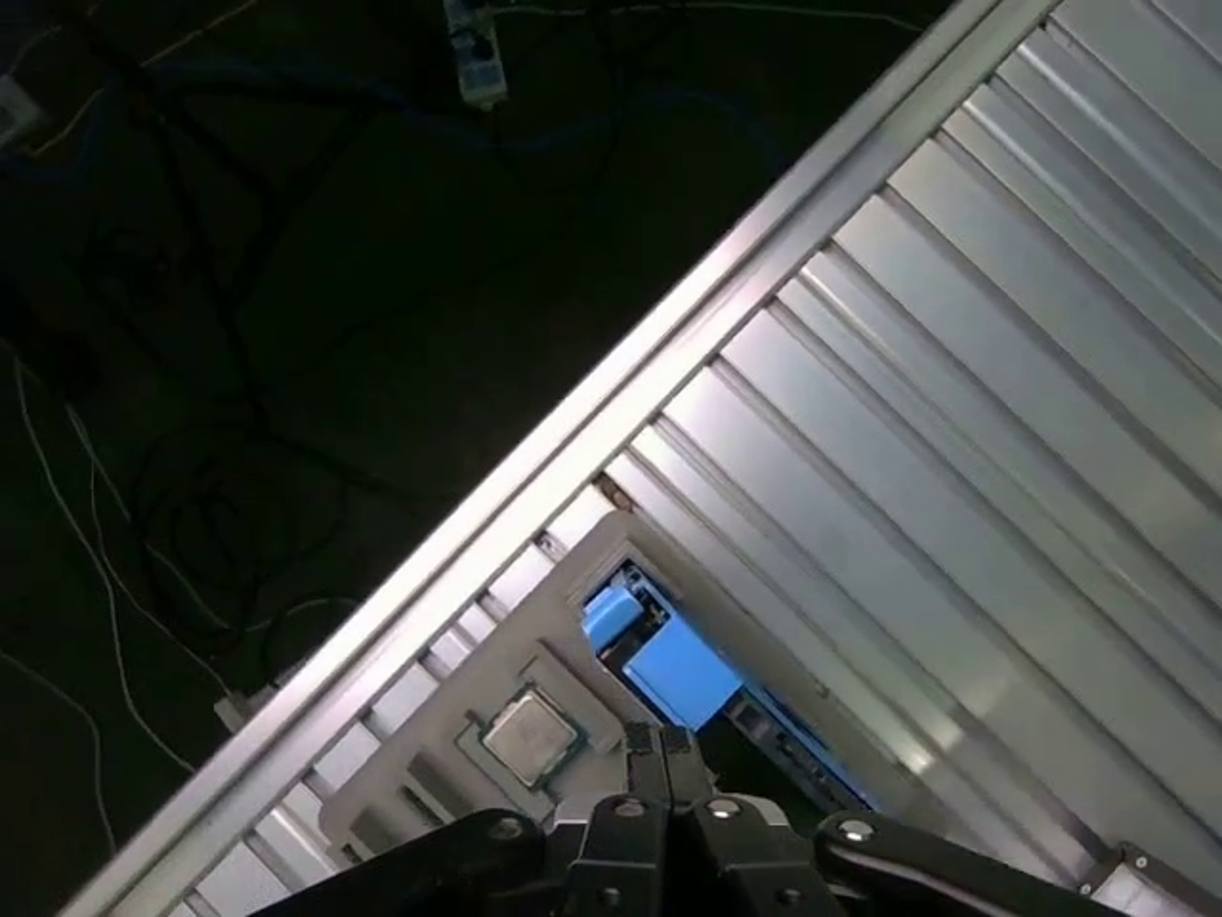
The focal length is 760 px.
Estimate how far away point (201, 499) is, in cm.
121.1
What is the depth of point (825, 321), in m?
0.37
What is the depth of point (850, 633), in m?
0.36
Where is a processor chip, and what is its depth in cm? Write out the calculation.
Position in the image: (527, 736)
Opposite edges: (502, 710), (557, 765)
Size in the image = √((557 − 502)² + (765 − 710)²) = 78 px
Real size ≈ 3.5 cm
Distance from the camera = focal length × real size / size in the image = 760 × 3.5 / 78 = 34.1 cm
